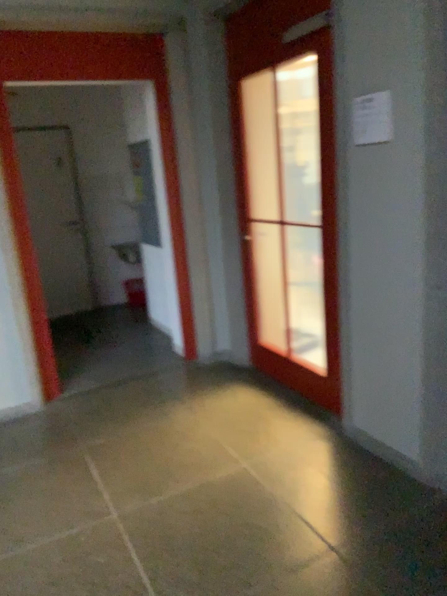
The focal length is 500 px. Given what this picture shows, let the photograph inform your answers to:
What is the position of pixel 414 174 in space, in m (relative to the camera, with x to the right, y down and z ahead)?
(0.78, -0.47, 2.03)

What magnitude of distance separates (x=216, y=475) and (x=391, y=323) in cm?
111

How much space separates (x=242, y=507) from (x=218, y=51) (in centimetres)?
281

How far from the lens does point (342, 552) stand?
6.25ft

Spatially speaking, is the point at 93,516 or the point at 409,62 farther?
the point at 93,516

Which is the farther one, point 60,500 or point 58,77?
point 58,77

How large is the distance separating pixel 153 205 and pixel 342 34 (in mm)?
2353

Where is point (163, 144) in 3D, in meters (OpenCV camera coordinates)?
(-0.43, -1.06, 3.63)

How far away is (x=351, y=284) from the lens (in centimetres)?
252

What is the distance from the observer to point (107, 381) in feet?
12.1

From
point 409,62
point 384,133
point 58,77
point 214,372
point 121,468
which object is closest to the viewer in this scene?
point 409,62

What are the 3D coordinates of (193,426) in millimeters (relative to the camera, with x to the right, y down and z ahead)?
(-171, 787, 2938)

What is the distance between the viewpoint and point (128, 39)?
3.34 m

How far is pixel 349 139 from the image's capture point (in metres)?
2.35

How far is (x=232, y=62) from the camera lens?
328 cm

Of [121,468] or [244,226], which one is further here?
[244,226]

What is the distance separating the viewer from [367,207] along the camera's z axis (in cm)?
232

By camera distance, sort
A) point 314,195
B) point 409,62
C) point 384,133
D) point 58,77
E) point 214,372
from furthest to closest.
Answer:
1. point 314,195
2. point 214,372
3. point 58,77
4. point 384,133
5. point 409,62

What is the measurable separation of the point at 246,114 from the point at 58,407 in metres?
2.31

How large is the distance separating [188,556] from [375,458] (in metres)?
1.06

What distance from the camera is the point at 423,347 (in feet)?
6.97

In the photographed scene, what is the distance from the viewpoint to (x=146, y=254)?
475 cm

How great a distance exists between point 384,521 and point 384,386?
2.03 feet
